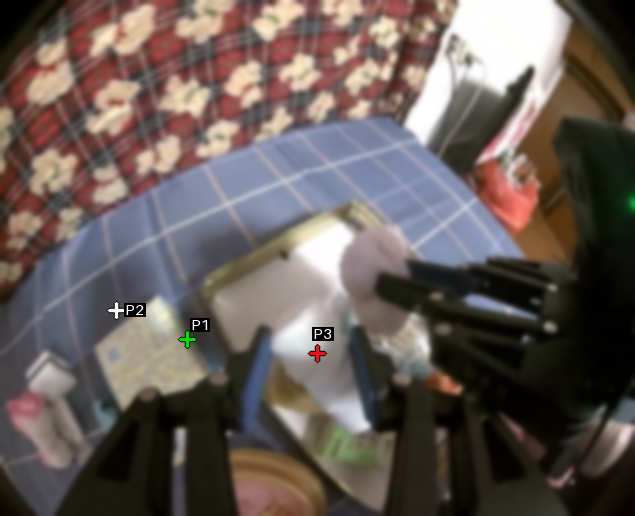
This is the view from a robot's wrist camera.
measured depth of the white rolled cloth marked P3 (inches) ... 4.5
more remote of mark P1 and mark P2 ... mark P2
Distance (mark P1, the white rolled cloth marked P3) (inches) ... 5.1
